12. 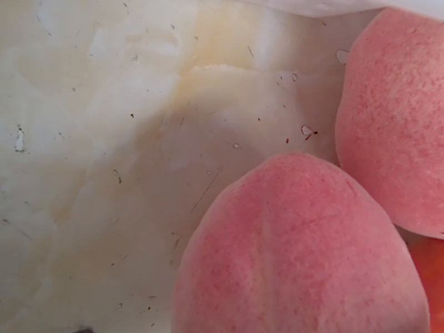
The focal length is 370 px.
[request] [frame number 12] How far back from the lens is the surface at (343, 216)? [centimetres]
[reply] approximately 8.7 centimeters
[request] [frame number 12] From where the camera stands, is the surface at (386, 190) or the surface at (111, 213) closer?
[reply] the surface at (386, 190)
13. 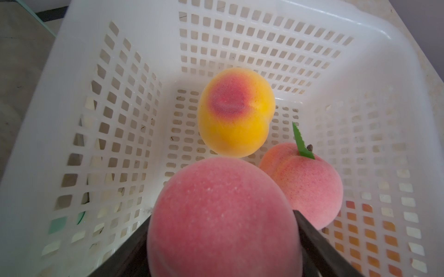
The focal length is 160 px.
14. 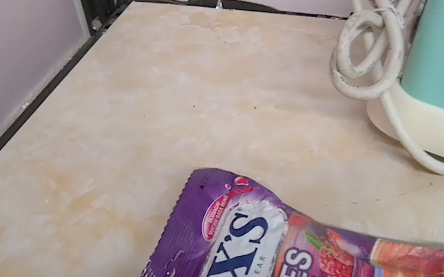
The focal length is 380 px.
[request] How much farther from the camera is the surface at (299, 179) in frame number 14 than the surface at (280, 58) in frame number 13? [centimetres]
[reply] 7.2 centimeters
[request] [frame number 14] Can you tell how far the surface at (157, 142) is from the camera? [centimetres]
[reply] approximately 26.2 centimeters
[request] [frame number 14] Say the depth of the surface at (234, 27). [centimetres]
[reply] approximately 37.1 centimeters
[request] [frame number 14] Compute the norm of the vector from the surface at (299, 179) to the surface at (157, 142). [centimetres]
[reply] approximately 9.8 centimeters
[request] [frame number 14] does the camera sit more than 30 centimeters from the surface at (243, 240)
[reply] no
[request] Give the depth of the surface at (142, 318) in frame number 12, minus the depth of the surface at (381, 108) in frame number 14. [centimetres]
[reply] -10.0 centimeters
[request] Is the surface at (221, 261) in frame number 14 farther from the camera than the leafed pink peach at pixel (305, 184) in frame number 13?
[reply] yes
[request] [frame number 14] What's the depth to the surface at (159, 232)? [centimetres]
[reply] approximately 21.2 centimeters
